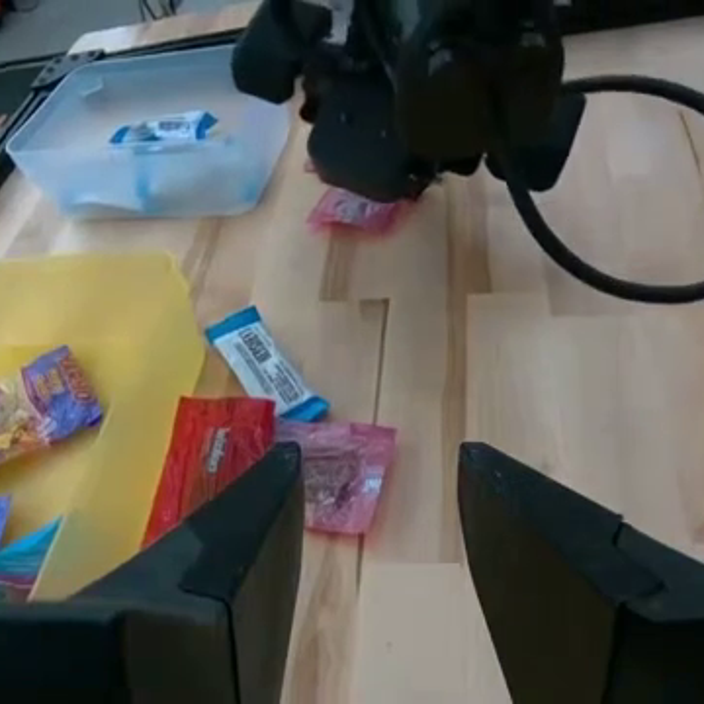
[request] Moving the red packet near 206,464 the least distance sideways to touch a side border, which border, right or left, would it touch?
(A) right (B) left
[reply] (B) left
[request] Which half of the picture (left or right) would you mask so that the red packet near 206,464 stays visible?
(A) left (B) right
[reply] (B) right
